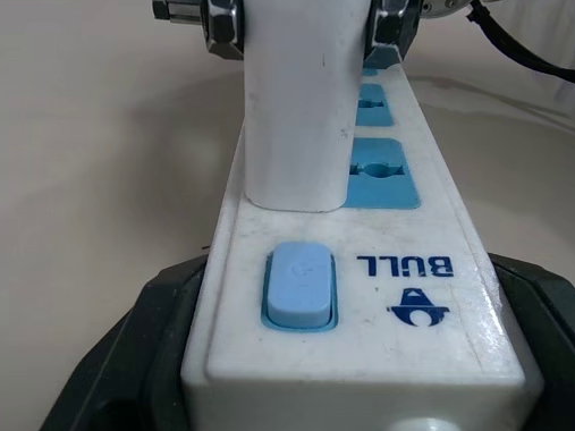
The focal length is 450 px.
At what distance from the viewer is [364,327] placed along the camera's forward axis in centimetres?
7.4

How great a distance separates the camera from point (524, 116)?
242mm

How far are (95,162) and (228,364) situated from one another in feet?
0.40

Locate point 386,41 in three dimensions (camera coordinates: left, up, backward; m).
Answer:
(-0.017, 0.030, -0.077)

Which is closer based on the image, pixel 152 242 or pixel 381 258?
pixel 381 258

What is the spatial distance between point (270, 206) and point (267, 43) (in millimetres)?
33

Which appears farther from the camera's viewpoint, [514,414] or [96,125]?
[96,125]

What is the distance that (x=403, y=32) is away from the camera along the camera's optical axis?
0.255 feet

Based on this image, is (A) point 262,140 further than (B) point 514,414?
Yes

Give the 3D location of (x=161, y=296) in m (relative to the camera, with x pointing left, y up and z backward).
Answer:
(0.021, -0.014, -0.076)

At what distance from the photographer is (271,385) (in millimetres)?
68

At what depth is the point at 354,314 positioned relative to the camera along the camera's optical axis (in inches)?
2.99

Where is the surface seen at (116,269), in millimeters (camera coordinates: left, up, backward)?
(48, -15, -125)

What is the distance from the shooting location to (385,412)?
71 millimetres

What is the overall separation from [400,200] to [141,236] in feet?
0.26

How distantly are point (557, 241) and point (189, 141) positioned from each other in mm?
143

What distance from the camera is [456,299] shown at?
0.255 ft

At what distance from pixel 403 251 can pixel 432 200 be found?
1.9 centimetres

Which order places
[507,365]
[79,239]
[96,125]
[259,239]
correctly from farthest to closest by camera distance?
[96,125] > [79,239] > [259,239] > [507,365]

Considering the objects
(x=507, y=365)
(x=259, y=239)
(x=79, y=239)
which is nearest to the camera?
(x=507, y=365)

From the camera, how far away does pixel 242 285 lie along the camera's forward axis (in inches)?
3.19

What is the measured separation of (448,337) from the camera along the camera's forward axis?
0.07 metres

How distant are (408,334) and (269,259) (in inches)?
1.15
